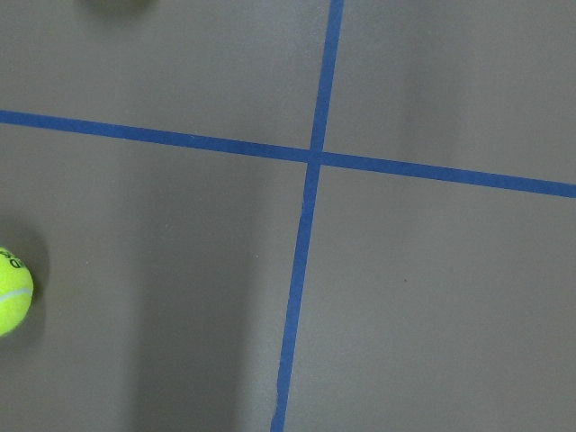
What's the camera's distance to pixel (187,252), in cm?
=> about 32.4 centimetres
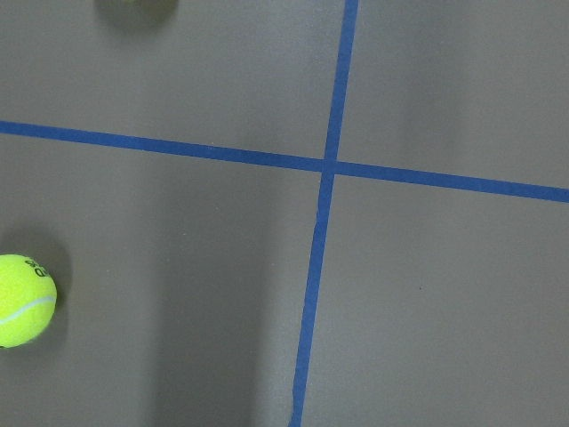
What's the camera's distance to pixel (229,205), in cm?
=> about 32.5 centimetres
